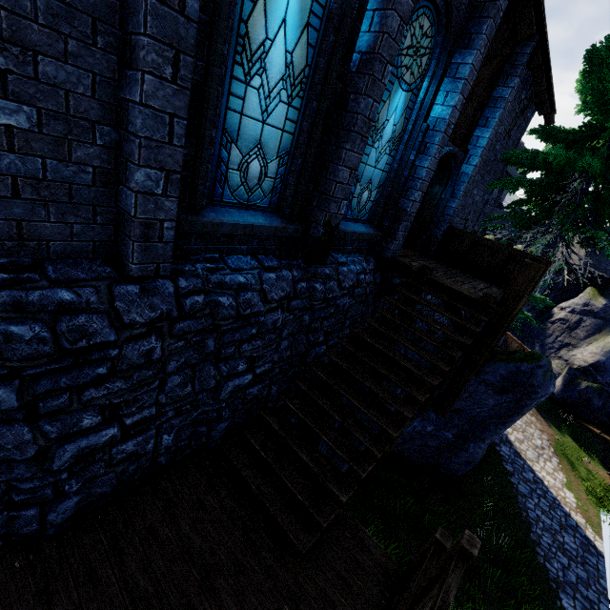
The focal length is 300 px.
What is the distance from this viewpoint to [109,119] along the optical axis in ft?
9.23

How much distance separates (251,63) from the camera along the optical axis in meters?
3.53

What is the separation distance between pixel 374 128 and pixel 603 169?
811 centimetres

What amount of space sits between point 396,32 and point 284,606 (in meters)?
7.38

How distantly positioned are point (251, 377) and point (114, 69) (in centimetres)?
417

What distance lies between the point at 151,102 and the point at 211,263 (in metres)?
2.03

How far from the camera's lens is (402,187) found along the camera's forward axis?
7.07 m

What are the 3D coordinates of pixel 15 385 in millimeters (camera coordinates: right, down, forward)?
(-2603, 725, 2744)

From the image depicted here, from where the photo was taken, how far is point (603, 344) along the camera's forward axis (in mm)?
20453

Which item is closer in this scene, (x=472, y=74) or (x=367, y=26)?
(x=367, y=26)

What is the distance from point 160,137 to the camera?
280 centimetres

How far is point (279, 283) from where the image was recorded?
16.1 ft

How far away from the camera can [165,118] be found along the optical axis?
2.75 metres

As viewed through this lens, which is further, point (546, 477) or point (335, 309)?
point (546, 477)

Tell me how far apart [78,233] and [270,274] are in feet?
8.04

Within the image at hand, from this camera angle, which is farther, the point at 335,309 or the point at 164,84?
the point at 335,309

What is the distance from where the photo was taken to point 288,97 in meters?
4.08

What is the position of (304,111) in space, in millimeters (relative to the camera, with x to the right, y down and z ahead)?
(-7, -2770, 4355)

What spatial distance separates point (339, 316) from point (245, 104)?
4271 millimetres

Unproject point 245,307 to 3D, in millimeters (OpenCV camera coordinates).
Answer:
(-871, 35, 4457)

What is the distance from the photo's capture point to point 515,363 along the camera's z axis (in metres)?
9.25

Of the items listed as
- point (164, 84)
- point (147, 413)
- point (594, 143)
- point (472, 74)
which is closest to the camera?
point (164, 84)

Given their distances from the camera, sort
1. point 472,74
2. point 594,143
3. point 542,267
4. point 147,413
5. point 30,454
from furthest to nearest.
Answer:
point 594,143 → point 472,74 → point 542,267 → point 147,413 → point 30,454
